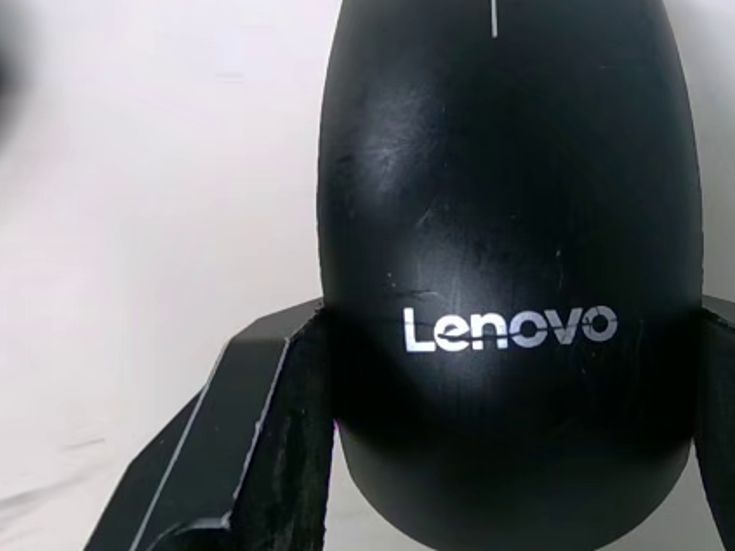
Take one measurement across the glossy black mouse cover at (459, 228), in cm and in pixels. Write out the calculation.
Actual span ≈ 5.0 cm
Opposite edges: (320, 228), (701, 228)
Span in the image = 701 − 320 = 381 px
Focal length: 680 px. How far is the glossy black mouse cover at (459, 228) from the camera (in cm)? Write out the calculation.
Depth = focal length × actual span / span in the image = 680 × 5.0 / 381 = 8.9 cm
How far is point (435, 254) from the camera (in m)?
0.08
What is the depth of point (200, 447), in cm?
6.0
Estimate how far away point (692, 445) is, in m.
0.09
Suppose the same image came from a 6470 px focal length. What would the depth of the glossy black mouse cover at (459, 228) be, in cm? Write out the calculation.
Depth = focal length × actual span / span in the image = 6470 × 5.0 / 381 = 84.9 cm
